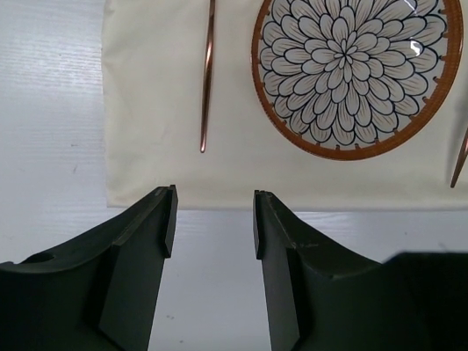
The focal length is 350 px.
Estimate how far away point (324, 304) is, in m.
0.051
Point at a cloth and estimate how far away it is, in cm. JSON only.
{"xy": [157, 7], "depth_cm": 31.5}
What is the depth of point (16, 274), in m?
0.043
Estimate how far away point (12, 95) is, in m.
0.328
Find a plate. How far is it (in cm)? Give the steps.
Location: (358, 40)
Endpoints: (252, 51), (460, 51)
Apparent size = 460 - 252 = 208 px
Physical size ≈ 20.2 cm
Distance = focal length * physical size / apparent size = 350 * 20.2 / 208 = 34.0 cm
